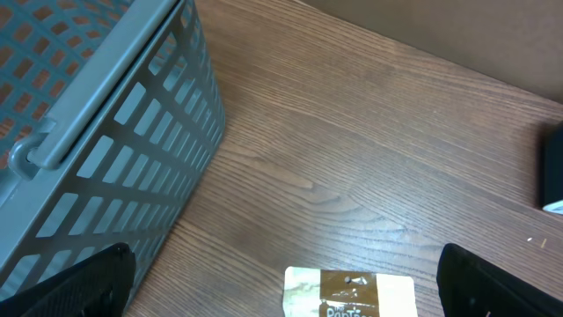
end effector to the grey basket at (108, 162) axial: 7.7 centimetres.
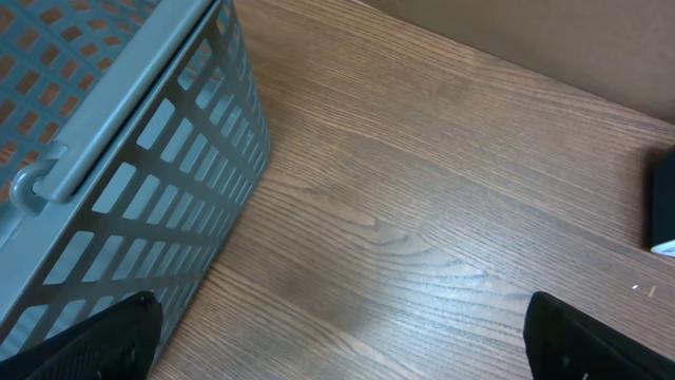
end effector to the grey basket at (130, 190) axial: 7.6 centimetres.
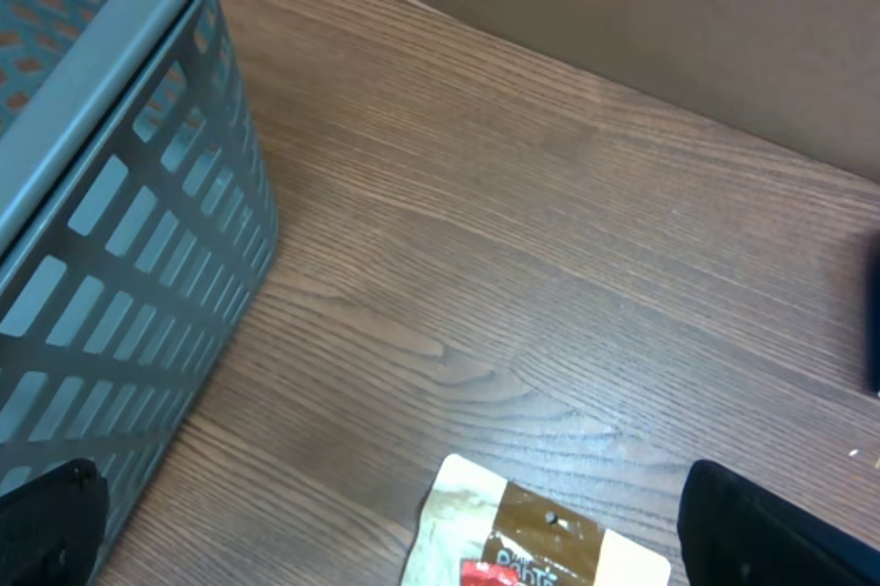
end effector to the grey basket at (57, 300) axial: 7.7 centimetres.
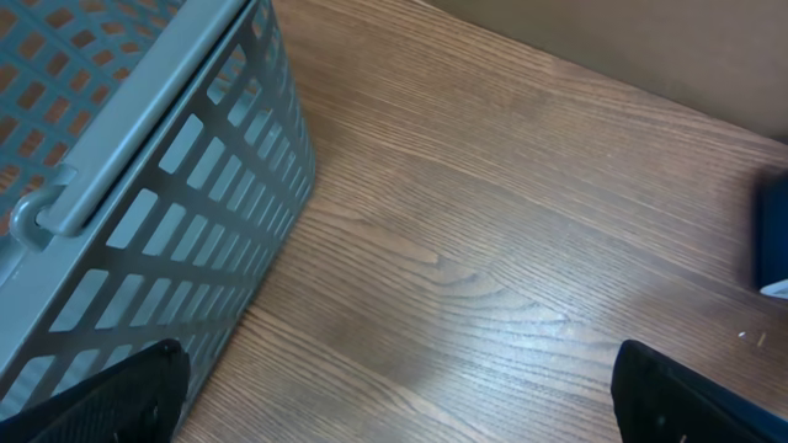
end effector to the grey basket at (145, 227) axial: 7.4 centimetres.
